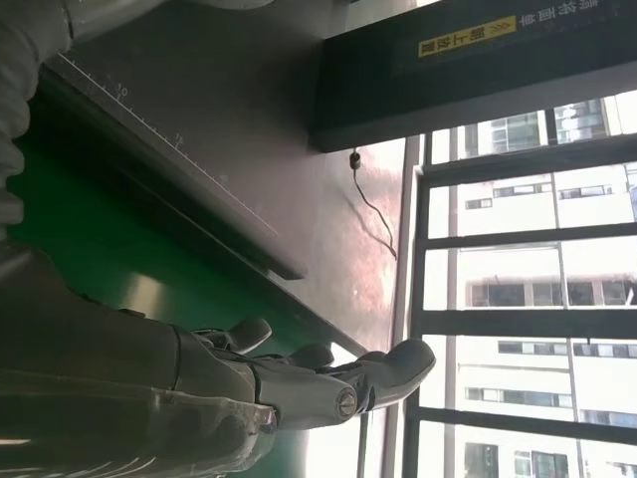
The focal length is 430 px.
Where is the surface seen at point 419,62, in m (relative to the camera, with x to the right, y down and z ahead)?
(0.102, -0.178, 0.433)

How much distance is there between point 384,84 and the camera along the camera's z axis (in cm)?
44.4

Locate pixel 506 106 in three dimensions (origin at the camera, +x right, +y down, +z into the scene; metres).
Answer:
(0.170, -0.120, 0.388)

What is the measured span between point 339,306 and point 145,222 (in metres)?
0.289

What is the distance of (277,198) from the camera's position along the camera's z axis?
407 mm

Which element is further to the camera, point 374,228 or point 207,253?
point 374,228

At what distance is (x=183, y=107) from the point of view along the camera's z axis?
0.309 meters

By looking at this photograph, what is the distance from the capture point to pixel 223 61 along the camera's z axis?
1.145ft

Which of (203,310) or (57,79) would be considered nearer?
(57,79)

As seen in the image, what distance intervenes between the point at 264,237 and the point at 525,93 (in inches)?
10.31

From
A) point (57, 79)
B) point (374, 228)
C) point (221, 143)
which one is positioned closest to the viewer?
point (57, 79)

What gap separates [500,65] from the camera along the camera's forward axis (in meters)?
0.388

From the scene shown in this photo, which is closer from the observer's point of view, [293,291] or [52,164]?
[52,164]

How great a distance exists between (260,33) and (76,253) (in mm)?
252

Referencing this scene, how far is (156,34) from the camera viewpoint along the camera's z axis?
0.955 ft

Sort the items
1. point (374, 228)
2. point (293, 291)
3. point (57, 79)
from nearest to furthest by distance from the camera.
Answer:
point (57, 79)
point (293, 291)
point (374, 228)

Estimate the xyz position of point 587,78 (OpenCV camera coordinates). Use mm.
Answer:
(222, -132, 353)

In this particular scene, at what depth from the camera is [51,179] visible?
30.5cm

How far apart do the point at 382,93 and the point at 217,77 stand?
178 mm

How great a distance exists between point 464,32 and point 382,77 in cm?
8.8

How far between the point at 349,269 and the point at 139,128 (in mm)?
386

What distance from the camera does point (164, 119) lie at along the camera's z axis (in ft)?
0.963

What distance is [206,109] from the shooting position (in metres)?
0.329
